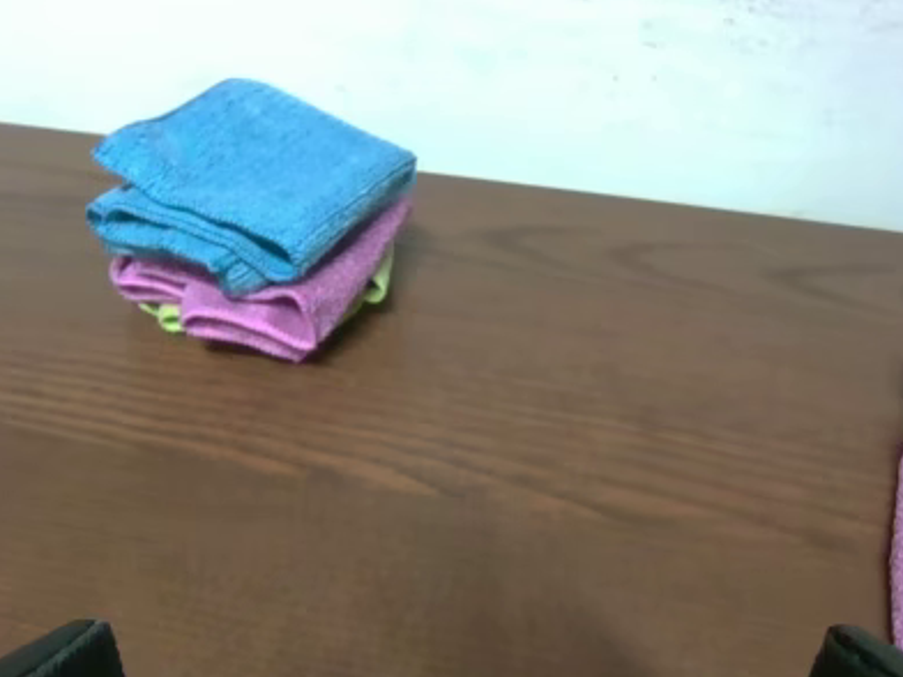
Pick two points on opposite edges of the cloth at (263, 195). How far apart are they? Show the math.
Actual size: about 12.7 cm
Endpoints: (109, 138), (349, 227)
Apparent size = sqrt((349 - 109)^2 + (227 - 138)^2) = 256 px
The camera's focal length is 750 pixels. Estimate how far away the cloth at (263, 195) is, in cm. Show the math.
Distance = focal length * actual size / apparent size = 750 * 12.7 / 256 = 37.2 cm
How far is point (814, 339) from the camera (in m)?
0.451
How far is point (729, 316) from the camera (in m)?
0.466
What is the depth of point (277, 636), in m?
0.269
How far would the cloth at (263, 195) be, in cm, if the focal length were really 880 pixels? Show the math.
Distance = focal length * actual size / apparent size = 880 * 12.7 / 256 = 43.7 cm
